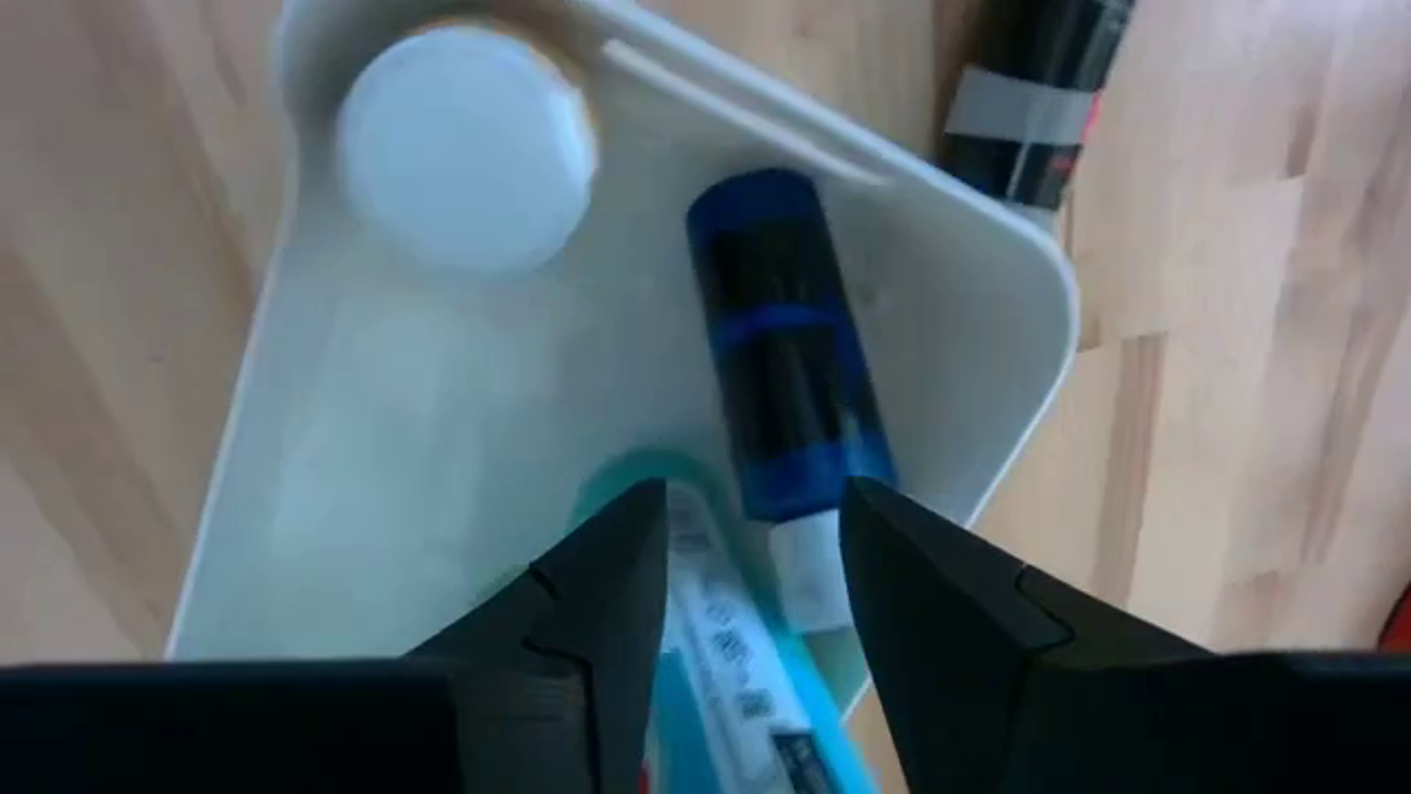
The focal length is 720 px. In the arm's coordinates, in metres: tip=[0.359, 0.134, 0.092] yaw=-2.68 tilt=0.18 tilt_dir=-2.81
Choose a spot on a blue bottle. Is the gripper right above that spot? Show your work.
Blue bottle: pixel (783, 376)
Going straight down, the gripper lands at: (704, 380)
Offset right in the image ≈ 0.013 m
Offset up in the image ≈ 0.004 m
Image right, in the arm's axes = (cos(yaw), sin(yaw)) = (cos(-2.68), sin(-2.68)) = (-0.895, -0.445)
Image up, in the arm's axes = (-sin(yaw), cos(yaw)) = (0.445, -0.895)
Move = offset right * image right + offset up * image up = 0.013 * (-0.895, -0.445) + 0.004 * (0.445, -0.895) = (-0.010, -0.009) m
Target = tip + move = (0.359, 0.134) + (-0.010, -0.009) = (0.349, 0.125) m
Length of the move = sqrt((-0.010)^2 + (-0.009)^2) = 0.013 m
Lined up (within 0.02 m)? 0.013 < 0.02, so yes
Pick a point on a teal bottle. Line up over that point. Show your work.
Teal bottle: pixel (717, 596)
Going straight down, the gripper lands at: (704, 380)
Offset right in the image ≈ -0.004 m
Offset up in the image ≈ -0.034 m
Image right, in the arm's axes = (cos(yaw), sin(yaw)) = (cos(-2.68), sin(-2.68)) = (-0.895, -0.445)
Image up, in the arm's axes = (-sin(yaw), cos(yaw)) = (0.445, -0.895)
Move = offset right * image right + offset up * image up = -0.004 * (-0.895, -0.445) + (-0.034) * (0.445, -0.895) = (-0.012, 0.032) m
Target = tip + move = (0.359, 0.134) + (-0.012, 0.032) = (0.347, 0.166) m
Length of the move = sqrt((-0.012)^2 + 0.032^2) = 0.034 m
Lined up before moving (within 0.02 m)? 0.034 >= 0.02, so no
